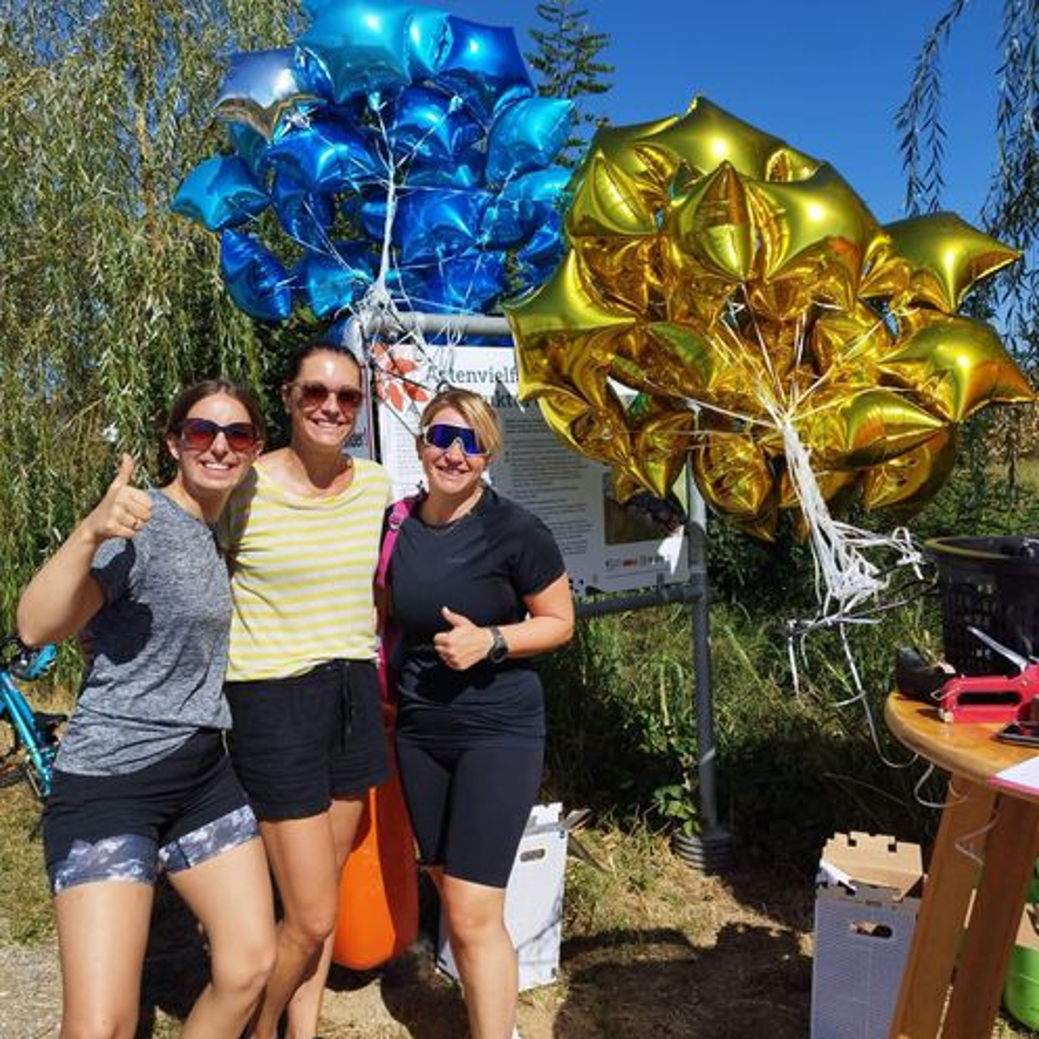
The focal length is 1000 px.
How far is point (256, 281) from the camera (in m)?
3.572
